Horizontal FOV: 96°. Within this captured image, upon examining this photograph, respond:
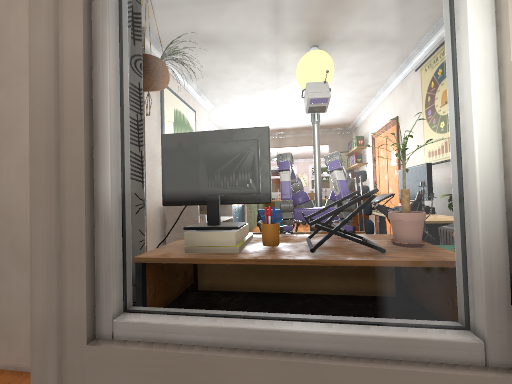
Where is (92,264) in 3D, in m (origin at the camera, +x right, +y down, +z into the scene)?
(-0.346, 0.154, 0.484)

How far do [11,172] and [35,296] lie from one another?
4.837 feet

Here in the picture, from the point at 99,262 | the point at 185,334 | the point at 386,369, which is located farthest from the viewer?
the point at 99,262

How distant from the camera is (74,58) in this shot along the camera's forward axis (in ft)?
1.580

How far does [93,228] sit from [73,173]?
0.400 feet

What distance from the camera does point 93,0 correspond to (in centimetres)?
50.0

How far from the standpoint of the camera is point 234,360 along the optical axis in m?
0.418

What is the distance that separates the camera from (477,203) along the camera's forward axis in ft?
1.258

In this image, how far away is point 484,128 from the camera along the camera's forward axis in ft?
1.252

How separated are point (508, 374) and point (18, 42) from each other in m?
2.490

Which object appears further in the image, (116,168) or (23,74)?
(23,74)

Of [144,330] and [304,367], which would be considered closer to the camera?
[304,367]

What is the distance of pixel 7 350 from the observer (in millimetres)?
1402

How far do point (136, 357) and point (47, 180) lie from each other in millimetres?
400

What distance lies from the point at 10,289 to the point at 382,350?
2029mm

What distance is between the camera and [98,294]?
485mm

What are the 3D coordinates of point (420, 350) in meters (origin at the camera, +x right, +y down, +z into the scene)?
(0.281, 0.270, 0.390)

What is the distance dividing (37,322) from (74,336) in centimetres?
7.7

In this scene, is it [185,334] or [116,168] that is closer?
[185,334]

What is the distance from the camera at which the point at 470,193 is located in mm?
397

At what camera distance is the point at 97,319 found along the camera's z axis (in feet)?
1.589

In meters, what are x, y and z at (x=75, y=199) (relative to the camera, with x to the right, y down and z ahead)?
(-0.375, 0.016, 0.475)

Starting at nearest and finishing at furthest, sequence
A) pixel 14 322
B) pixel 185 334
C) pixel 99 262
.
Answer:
pixel 185 334
pixel 99 262
pixel 14 322
